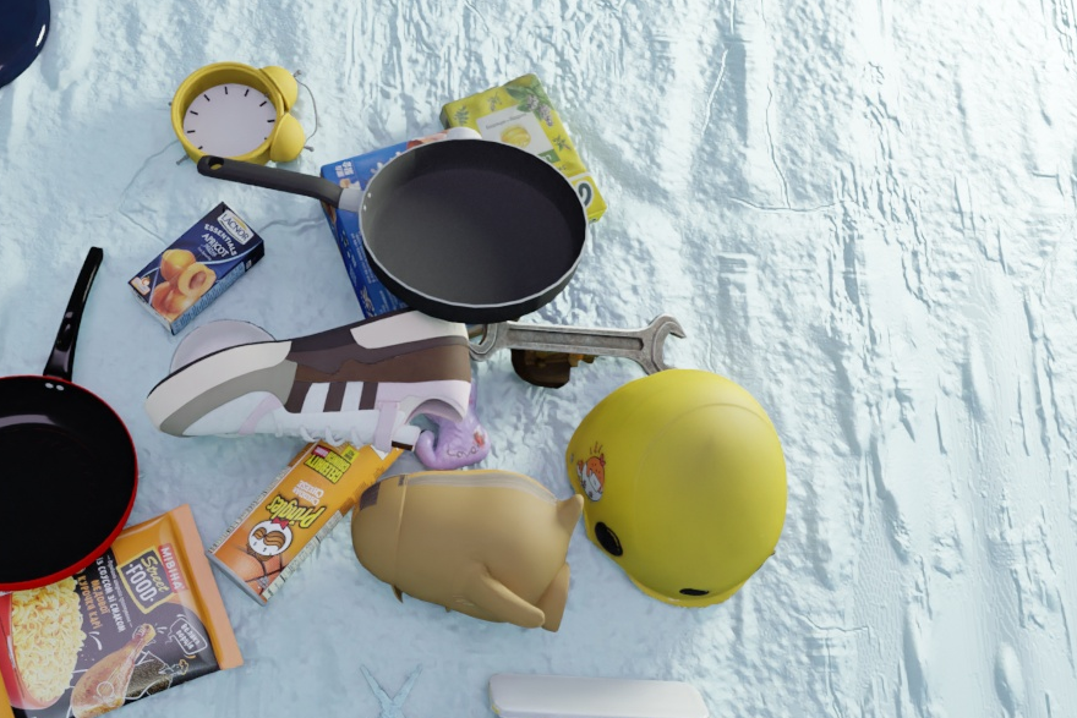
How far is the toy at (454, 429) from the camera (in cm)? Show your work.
Edges: (437, 400), (454, 469)
Physical size across the line of sight ≈ 7.1 cm
Size in pixels = √((454 − 437)² + (469 − 400)²) = 71 px
Focal length ≈ 1120 px
Distance = focal length × physical size / size in pixels = 1120 × 7.1 / 71 = 112.0 cm
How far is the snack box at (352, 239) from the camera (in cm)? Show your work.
Edges: (323, 178), (476, 132)
Physical size across the line of sight ≈ 16.3 cm
Size in pixels = √((476 − 323)² + (178 − 132)²) = 160 px
Distance = focal length × physical size / size in pixels = 1120 × 16.3 / 160 = 114.1 cm
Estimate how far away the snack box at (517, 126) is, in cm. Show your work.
Edges: (444, 104), (605, 212)
Physical size across the line of sight ≈ 20.6 cm
Size in pixels = √((605 − 444)² + (212 − 104)²) = 194 px
Distance = focal length × physical size / size in pixels = 1120 × 20.6 / 194 = 118.9 cm
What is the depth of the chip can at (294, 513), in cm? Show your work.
Edges: (398, 448), (257, 602)
Physical size across the line of sight ≈ 19.7 cm
Size in pixels = √((398 − 257)² + (602 − 448)²) = 209 px
Distance = focal length × physical size / size in pixels = 1120 × 19.7 / 209 = 105.6 cm
